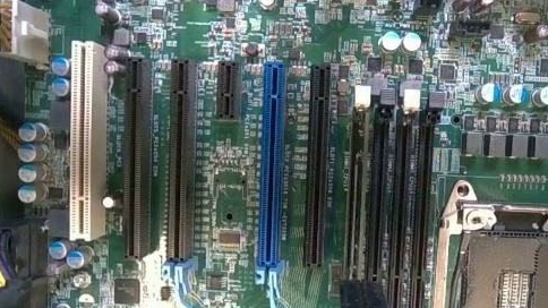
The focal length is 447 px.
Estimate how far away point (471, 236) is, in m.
0.205
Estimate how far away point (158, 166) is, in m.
0.202
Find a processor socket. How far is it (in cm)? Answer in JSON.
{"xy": [521, 283], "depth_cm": 20.7}
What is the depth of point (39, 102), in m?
0.199
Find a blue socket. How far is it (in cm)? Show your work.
Position in the image: (270, 167)
Edges: (267, 268), (275, 63)
Size in pixels = sqrt((275 - 267)**2 + (268 - 63)**2) = 205 px
True size ~ 9.0 cm
Depth = focal length * true size / size in pixels = 447 * 9.0 / 205 = 19.6 cm
